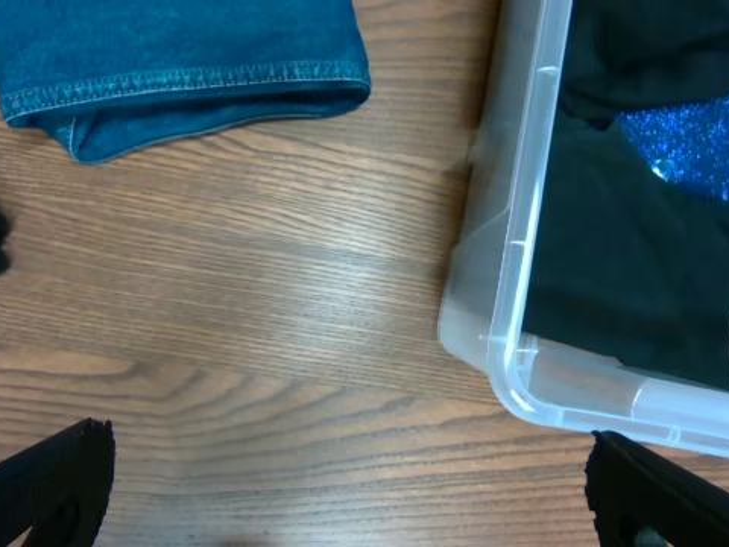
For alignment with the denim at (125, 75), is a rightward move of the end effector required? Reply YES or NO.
NO
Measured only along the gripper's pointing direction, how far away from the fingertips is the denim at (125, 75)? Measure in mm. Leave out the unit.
224
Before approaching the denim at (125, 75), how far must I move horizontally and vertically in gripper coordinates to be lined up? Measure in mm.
left: 125, up: 52
